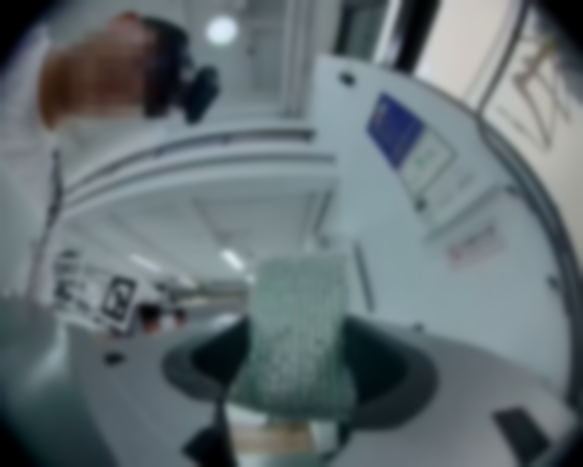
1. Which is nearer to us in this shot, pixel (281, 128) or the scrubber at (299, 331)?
scrubber at (299, 331)
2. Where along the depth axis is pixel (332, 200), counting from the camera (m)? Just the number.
1.86
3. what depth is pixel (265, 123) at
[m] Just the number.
2.89
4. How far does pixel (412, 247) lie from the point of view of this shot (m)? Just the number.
0.66
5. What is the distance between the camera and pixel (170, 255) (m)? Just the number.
3.51
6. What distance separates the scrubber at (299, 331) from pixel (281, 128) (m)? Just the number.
3.52
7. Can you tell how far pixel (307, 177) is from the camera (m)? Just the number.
1.58
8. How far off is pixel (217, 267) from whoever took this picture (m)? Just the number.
4.41
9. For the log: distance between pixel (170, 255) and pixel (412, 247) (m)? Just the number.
4.91
